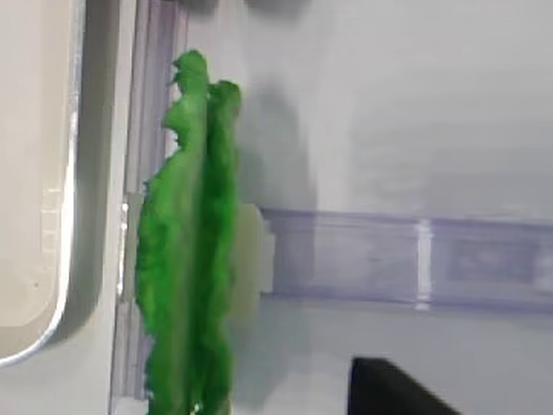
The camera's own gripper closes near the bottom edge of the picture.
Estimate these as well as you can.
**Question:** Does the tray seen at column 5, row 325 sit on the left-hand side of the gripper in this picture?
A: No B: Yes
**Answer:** B

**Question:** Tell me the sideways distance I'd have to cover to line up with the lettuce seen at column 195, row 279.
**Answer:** right by 7 mm

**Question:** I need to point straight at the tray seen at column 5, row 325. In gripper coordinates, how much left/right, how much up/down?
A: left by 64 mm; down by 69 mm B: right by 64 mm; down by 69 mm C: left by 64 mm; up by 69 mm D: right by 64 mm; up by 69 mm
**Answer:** A

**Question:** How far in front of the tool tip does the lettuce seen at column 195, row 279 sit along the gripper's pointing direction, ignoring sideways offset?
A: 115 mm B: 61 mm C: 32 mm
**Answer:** B

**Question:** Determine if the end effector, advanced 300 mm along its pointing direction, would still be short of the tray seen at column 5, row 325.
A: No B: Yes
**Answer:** A

